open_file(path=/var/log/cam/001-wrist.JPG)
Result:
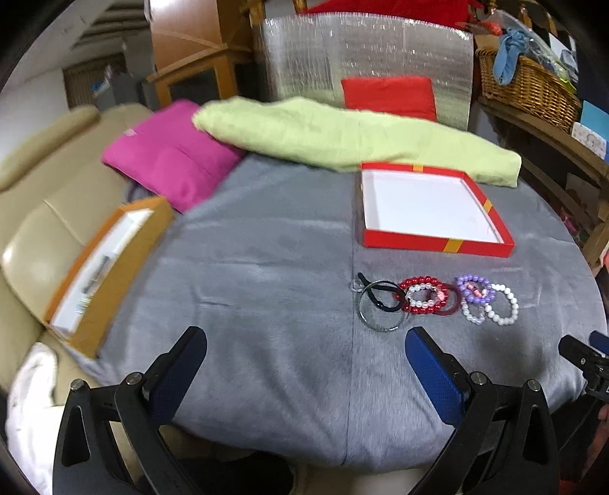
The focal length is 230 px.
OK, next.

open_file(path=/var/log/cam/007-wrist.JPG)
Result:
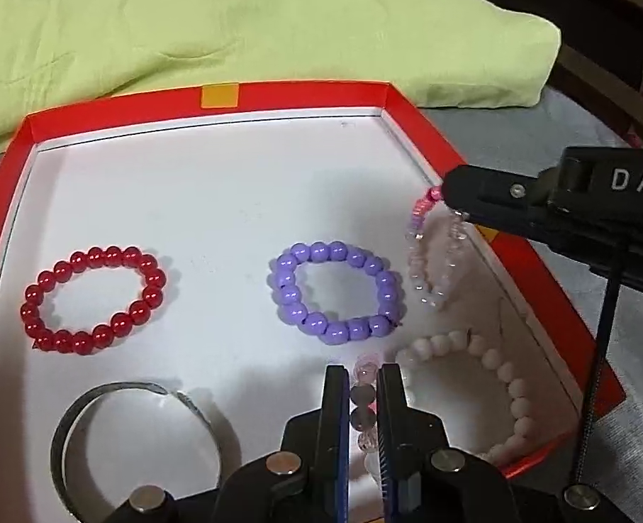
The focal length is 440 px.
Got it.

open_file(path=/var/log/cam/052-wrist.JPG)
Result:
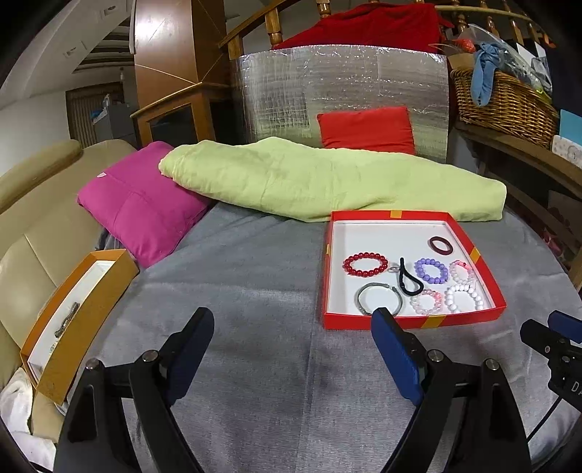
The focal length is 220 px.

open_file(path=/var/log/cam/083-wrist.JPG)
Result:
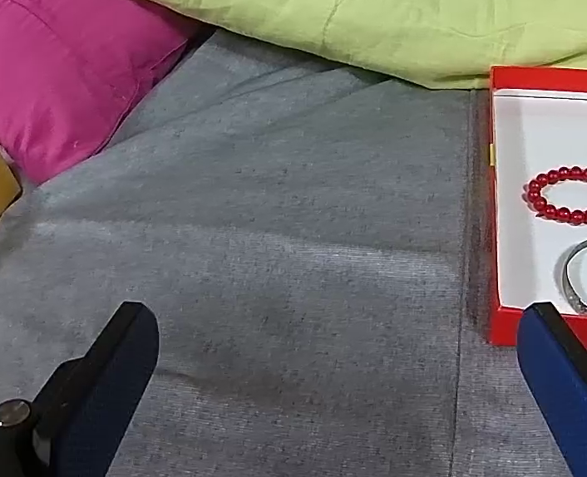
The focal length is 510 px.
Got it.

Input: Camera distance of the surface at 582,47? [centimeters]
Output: 38.8 cm.
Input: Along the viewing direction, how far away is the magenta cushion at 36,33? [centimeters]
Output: 43.3 cm.
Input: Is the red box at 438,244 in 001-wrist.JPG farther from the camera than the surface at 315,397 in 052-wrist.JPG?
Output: Yes.
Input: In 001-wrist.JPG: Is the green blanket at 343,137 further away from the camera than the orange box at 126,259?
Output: Yes.
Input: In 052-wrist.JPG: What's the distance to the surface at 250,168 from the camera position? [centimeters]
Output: 47.1 cm.
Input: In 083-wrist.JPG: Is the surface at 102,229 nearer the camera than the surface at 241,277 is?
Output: No.
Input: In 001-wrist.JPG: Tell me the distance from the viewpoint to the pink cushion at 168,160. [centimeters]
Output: 46.2 cm.
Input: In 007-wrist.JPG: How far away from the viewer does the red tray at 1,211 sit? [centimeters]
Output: 18.9 cm.
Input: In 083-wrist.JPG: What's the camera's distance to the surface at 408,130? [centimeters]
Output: 40.2 cm.
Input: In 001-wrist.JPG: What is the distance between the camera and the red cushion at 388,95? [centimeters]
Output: 76.9 cm.
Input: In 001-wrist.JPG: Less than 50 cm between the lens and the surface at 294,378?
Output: Yes.
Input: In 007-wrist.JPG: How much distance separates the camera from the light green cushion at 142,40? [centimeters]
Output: 26.3 cm.
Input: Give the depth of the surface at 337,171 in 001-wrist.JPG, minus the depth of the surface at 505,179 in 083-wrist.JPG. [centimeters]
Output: 19.6 cm.
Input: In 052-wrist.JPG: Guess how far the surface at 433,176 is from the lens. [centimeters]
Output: 45.6 cm.
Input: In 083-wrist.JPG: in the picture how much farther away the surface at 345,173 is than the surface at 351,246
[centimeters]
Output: 5.3 cm.
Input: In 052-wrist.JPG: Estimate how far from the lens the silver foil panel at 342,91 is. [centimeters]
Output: 79.1 cm.
